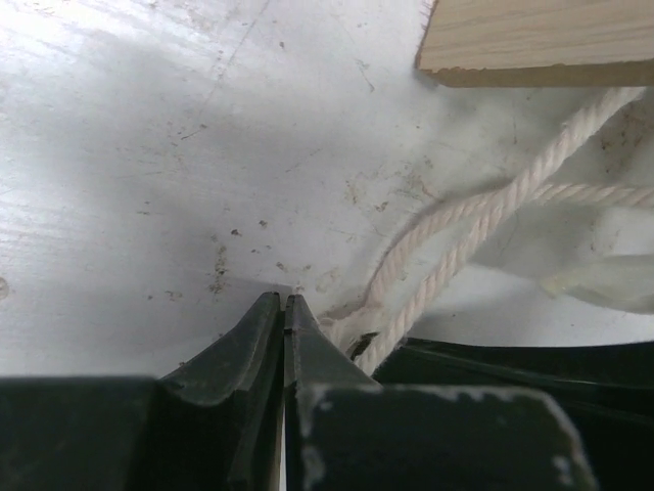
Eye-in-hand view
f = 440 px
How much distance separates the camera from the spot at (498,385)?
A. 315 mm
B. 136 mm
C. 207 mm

B

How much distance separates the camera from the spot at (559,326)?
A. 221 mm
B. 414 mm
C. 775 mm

A

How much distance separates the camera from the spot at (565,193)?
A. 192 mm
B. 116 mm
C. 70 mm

A

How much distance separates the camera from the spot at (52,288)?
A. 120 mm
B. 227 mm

A

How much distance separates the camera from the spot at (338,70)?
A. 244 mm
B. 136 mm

B

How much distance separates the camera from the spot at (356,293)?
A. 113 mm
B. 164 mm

B

